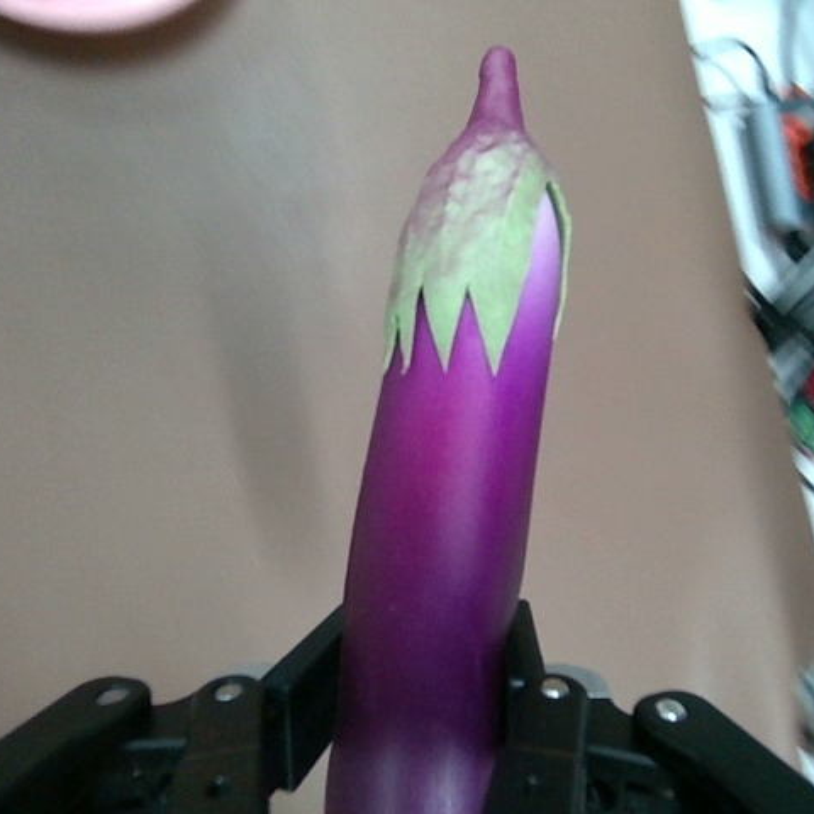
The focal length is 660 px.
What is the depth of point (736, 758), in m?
0.098
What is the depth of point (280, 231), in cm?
40.1
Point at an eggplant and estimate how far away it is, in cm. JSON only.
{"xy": [436, 560], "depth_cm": 12.7}
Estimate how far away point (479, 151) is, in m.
0.134
